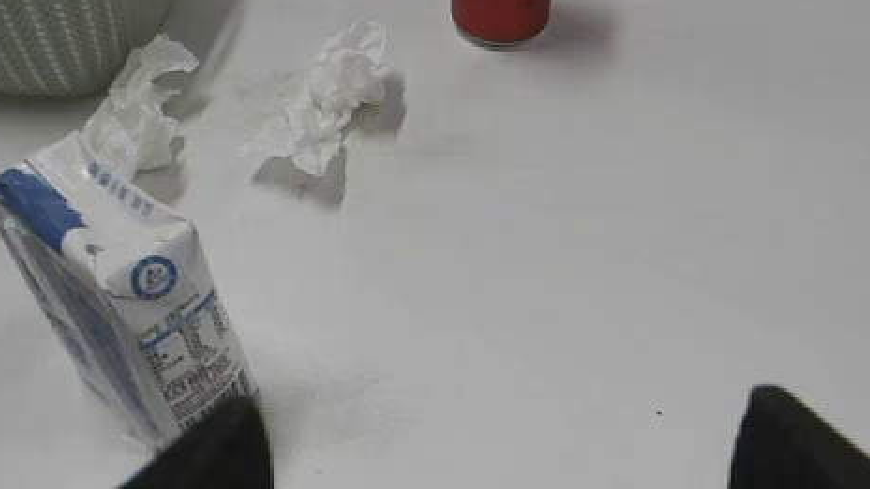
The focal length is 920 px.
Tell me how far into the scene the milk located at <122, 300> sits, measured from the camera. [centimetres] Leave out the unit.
24.6
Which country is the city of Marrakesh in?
Morocco
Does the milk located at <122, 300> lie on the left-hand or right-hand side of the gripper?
left
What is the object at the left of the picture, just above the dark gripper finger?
It is a white and blue drink carton.
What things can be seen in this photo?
There is a drink carton, two crumpled pieces of white tissue, the bottom of a red cylindrical object, part of a grey-green textured object, and two dark gripper fingers.
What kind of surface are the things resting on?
They are resting on a plain, smooth white surface.
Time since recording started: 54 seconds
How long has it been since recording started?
It has been 54 seconds since recording started.
